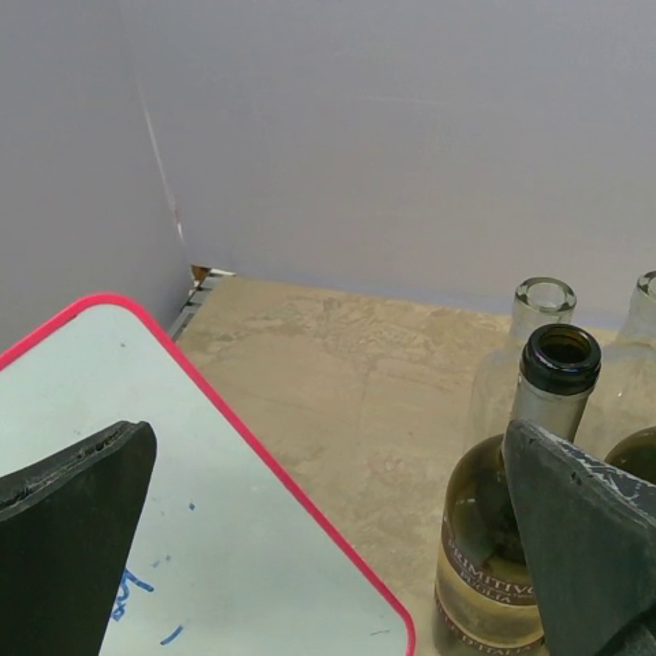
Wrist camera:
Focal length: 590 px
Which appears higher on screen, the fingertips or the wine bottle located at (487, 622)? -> the fingertips
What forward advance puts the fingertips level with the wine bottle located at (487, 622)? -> 1.6 centimetres
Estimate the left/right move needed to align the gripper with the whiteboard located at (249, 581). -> left: 5.1 centimetres
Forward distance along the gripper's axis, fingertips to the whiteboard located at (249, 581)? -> 3.5 centimetres
